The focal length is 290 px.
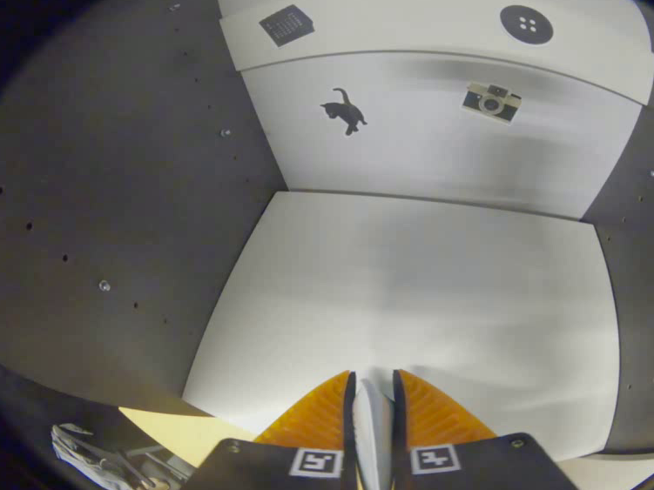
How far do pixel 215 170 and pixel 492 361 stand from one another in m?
0.26

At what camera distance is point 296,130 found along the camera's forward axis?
0.26 m

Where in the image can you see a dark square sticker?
(286,25)

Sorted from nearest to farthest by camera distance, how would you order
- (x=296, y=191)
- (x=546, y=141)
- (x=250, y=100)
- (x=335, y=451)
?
(x=335, y=451)
(x=546, y=141)
(x=250, y=100)
(x=296, y=191)

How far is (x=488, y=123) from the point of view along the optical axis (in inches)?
7.29

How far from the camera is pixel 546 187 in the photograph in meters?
0.21

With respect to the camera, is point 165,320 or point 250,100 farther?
point 250,100

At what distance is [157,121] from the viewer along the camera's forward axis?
0.15 meters

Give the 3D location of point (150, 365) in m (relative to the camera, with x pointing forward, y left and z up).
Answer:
(0.154, 0.129, -0.091)

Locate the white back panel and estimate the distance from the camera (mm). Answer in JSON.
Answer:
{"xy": [421, 137], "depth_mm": 222}

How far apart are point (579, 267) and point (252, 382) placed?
0.933ft

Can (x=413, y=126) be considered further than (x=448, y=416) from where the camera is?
Yes

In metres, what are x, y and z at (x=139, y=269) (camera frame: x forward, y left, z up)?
(0.154, 0.122, -0.015)

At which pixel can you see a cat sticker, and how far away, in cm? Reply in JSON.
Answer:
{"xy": [344, 110], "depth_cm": 22.3}

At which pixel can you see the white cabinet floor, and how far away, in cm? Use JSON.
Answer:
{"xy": [421, 304], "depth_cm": 19.2}

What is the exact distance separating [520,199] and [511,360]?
18.1 cm

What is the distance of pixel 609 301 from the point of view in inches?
5.61

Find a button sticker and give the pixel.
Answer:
(525, 23)

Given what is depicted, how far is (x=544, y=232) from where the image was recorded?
20.2 cm

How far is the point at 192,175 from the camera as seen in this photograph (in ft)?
0.63

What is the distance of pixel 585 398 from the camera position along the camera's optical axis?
10.6 centimetres

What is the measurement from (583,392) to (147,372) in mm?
309

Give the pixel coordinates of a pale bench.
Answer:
[177, 432]
